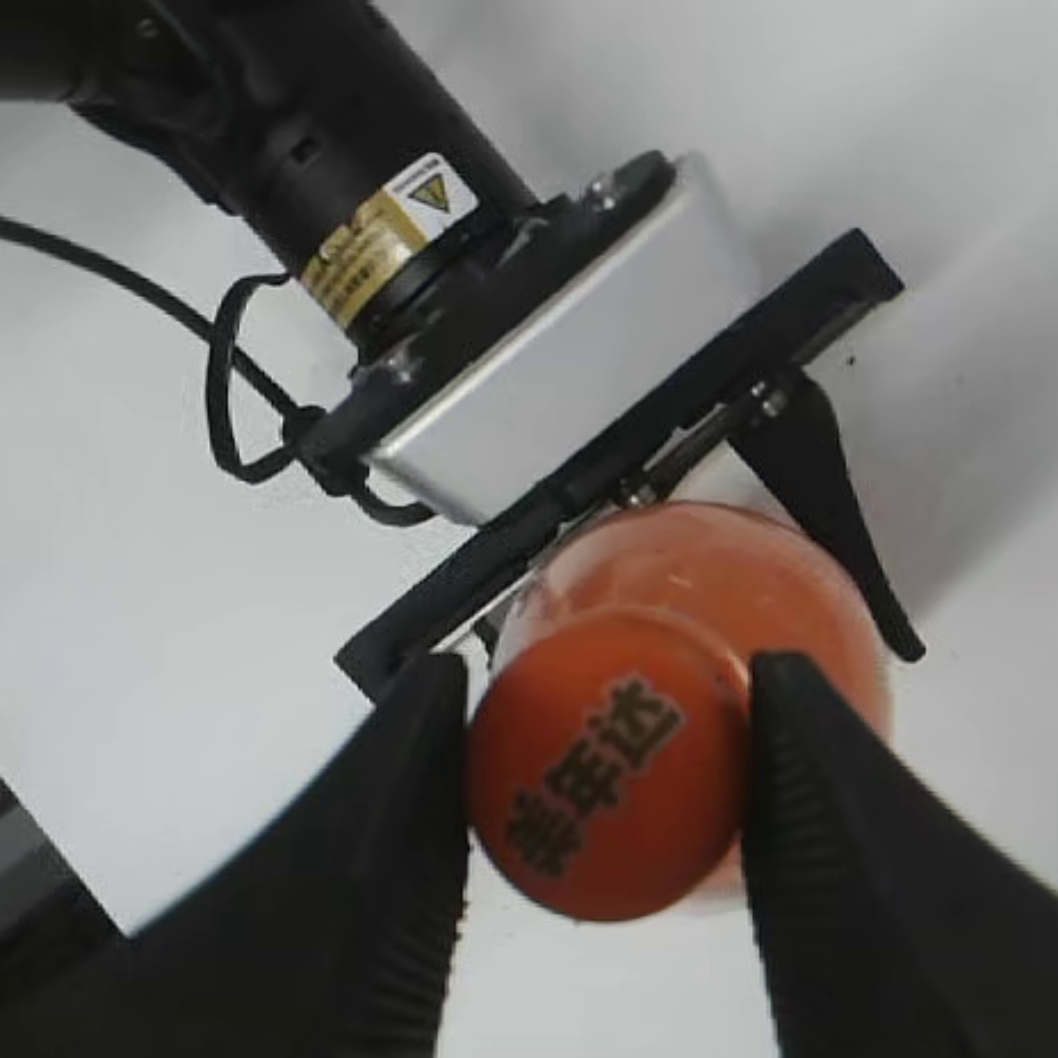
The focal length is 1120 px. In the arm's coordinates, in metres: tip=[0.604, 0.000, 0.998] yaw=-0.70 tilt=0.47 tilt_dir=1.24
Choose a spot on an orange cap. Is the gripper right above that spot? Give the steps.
Orange cap: at (609, 735)
Spot straight below the gripper: (611, 744)
Offset right in the picture ~ 0.001 m
Offset up in the picture ~ 0.003 m
Picture right, in the arm's axes = (cos(yaw), sin(yaw)) = (cos(-0.70), sin(-0.70)) = (0.765, -0.644)
Picture up, in the arm's axes = (-sin(yaw), cos(yaw)) = (0.644, 0.765)
Move = offset right * picture right + offset up * picture up = 0.001 * (0.765, -0.644) + 0.003 * (0.644, 0.765) = (0.003, 0.002) m
Goal = tip + move = (0.604, 0.000) + (0.003, 0.002) = (0.607, 0.002) m
Length of the move = sqrt(0.003**2 + 0.002**2) = 0.004 m
Lined up (within 0.02 m)? 0.004 < 0.02, so yes
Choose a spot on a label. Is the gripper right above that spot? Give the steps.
Label: at (427, 199)
Spot straight below the gripper: (611, 744)
Offset right in the picture ~ -0.075 m
Offset up in the picture ~ 0.107 m
Picture right, in the arm's axes = (cos(yaw), sin(yaw)) = (cos(-0.70), sin(-0.70)) = (0.765, -0.644)
Picture up, in the arm's axes = (-sin(yaw), cos(yaw)) = (0.644, 0.765)
Move = offset right * picture right + offset up * picture up = -0.075 * (0.765, -0.644) + 0.107 * (0.644, 0.765) = (0.012, 0.130) m
Goal = tip + move = (0.604, 0.000) + (0.012, 0.130) = (0.616, 0.130) m
Length of the move = sqrt(0.012**2 + 0.130**2) = 0.131 m
Lined up (within 0.02 m)? 0.131 >= 0.02, so no
